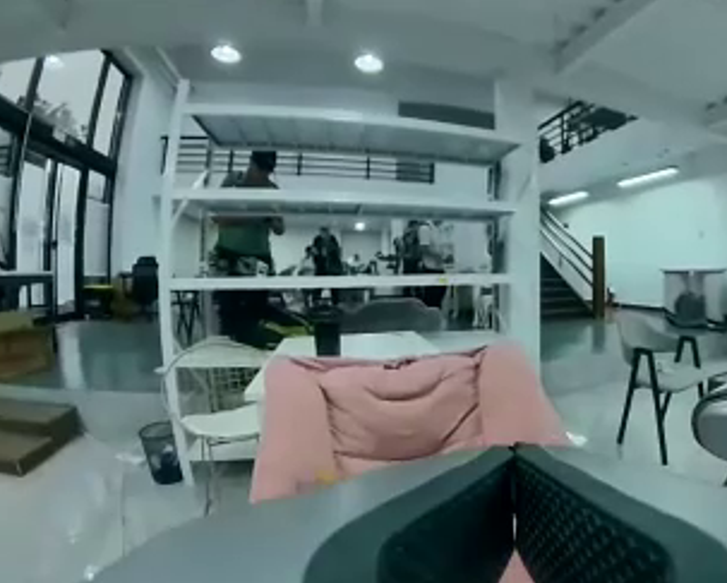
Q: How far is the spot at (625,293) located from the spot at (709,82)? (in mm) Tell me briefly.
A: The real-world distance between the spot at (625,293) and the spot at (709,82) is approximately 3486 millimeters.
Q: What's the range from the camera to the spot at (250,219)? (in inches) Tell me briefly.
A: The spot at (250,219) sits 98 inches from the camera.
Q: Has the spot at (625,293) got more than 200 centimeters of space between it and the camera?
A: Yep
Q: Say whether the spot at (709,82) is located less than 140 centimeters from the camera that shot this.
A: Nope
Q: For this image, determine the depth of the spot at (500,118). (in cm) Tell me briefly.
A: From where the picture was taken, the spot at (500,118) is about 248 centimeters away.
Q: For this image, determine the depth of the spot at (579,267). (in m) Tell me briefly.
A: Relative to the camera, the spot at (579,267) sits at a depth of 4.71 meters.
